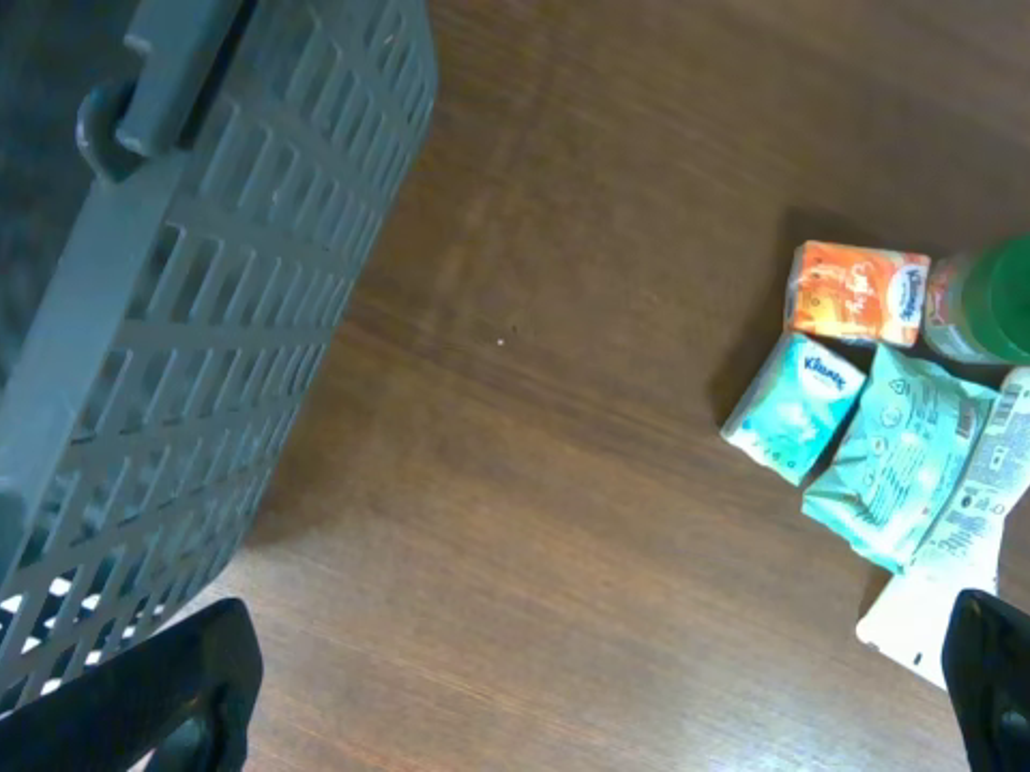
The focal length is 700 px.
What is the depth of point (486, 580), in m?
0.422
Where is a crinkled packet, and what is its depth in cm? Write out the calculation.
Location: (878, 494)
Edge pixels: (852, 543), (941, 367)
Size in pixels = sqrt((941 - 852)^2 + (543 - 367)^2) = 197 px
Actual size ≈ 11.3 cm
Distance = focal length * actual size / size in pixels = 700 * 11.3 / 197 = 40.2 cm
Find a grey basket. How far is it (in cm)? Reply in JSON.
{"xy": [116, 468], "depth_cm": 21.3}
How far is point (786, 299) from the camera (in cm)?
41.9
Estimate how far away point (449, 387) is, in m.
0.418
